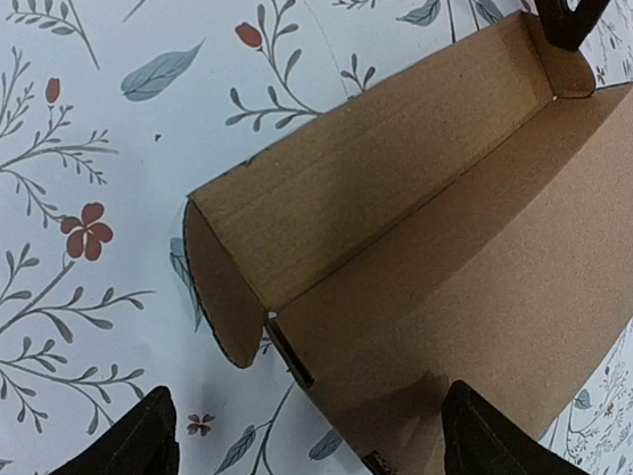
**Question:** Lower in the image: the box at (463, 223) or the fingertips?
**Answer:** The fingertips

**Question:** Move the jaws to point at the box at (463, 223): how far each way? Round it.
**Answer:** Right 2 inches and up 1 inch

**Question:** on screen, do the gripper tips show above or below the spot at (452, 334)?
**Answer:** Below

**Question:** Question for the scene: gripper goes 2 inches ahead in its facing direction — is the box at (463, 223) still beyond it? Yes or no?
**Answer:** No

